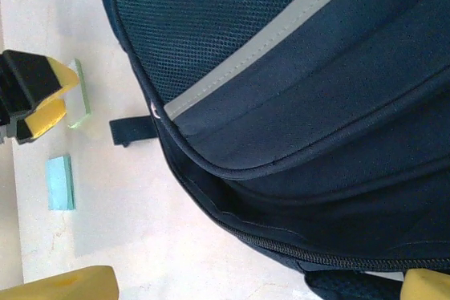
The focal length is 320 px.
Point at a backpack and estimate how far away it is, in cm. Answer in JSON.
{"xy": [330, 115], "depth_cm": 13.0}
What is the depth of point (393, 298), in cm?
13.7
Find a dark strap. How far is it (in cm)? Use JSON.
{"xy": [127, 130], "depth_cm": 31.5}
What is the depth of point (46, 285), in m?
0.077
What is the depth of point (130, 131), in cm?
31.5
